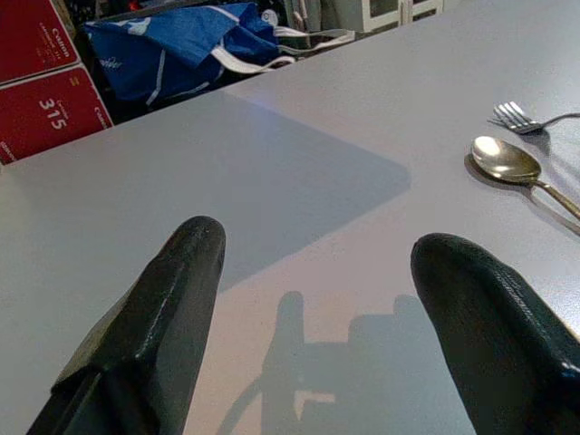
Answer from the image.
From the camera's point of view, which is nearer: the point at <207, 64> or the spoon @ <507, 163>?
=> the spoon @ <507, 163>
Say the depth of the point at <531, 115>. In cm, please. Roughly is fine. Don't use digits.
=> thirty-five centimetres
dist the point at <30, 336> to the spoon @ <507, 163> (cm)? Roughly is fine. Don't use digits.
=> thirty-six centimetres
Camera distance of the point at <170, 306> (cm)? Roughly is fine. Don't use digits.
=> seven centimetres
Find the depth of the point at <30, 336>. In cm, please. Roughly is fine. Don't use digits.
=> twenty-three centimetres
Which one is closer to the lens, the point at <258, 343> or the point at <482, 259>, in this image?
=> the point at <482, 259>
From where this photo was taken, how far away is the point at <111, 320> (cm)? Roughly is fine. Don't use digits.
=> six centimetres
